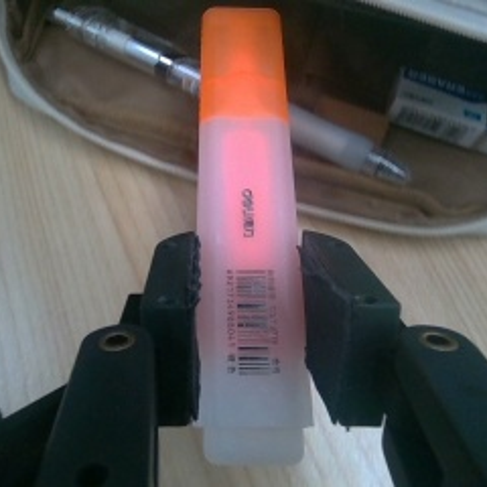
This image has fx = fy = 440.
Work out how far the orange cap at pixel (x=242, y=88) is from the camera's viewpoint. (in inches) around 3.8 inches
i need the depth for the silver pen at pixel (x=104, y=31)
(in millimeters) around 171 millimeters
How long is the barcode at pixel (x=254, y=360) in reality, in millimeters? around 18 millimeters
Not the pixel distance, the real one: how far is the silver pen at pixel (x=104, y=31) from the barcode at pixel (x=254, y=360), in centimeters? around 14.9 centimeters
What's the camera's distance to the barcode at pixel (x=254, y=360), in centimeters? around 7.6 centimeters
